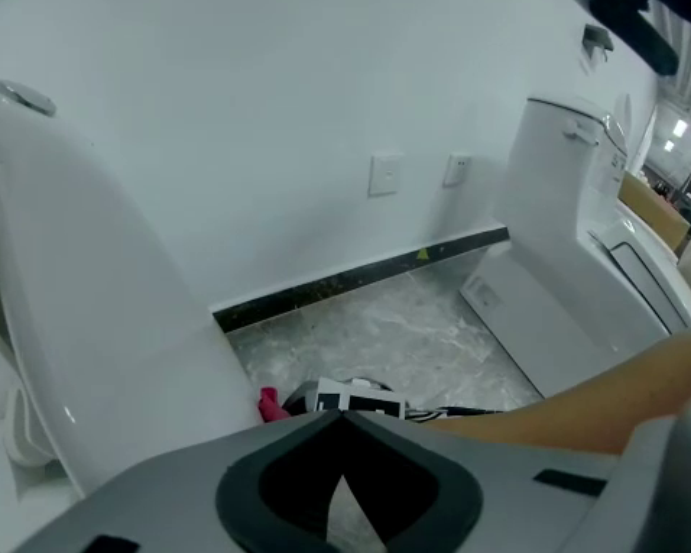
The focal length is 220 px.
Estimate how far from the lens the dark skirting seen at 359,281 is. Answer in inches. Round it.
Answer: 27 in
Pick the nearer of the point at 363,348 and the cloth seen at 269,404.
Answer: the cloth seen at 269,404
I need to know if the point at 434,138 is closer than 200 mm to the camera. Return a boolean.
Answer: false
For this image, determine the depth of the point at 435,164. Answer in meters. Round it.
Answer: 0.54 m
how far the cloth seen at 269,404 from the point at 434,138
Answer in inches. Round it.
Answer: 25 in
